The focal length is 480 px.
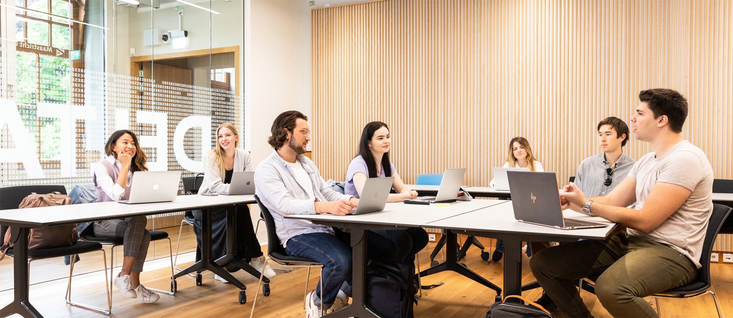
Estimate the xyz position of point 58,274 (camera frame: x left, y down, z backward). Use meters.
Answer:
(2.63, 0.99, -4.09)

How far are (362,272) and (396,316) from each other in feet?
0.99

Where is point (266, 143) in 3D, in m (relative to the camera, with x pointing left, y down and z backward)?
(1.36, -0.21, -6.50)

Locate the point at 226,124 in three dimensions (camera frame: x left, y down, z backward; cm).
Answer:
(130, -32, -444)

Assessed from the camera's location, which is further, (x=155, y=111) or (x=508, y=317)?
(x=155, y=111)

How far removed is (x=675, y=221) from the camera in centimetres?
218

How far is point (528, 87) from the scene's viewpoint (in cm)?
578

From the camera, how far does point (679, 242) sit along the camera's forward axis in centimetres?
216

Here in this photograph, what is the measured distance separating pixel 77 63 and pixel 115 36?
20.6 inches

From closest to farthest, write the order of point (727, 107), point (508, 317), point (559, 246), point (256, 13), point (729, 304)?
point (508, 317) < point (559, 246) < point (729, 304) < point (727, 107) < point (256, 13)

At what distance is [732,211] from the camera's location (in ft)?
12.1

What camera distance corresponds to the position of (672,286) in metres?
2.14

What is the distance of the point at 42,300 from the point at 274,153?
225cm

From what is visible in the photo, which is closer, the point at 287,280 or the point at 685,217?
the point at 685,217

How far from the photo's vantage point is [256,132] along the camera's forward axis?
20.4 ft

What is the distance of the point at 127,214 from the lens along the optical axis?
2.81 metres

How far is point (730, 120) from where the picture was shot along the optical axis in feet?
15.9

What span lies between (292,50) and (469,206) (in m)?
4.58

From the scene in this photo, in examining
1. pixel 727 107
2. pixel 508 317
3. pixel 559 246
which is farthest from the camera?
pixel 727 107

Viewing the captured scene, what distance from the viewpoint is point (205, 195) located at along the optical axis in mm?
4117

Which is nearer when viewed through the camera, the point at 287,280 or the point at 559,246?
the point at 559,246

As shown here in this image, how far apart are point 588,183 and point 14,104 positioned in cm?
458

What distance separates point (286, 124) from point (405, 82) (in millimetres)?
3772
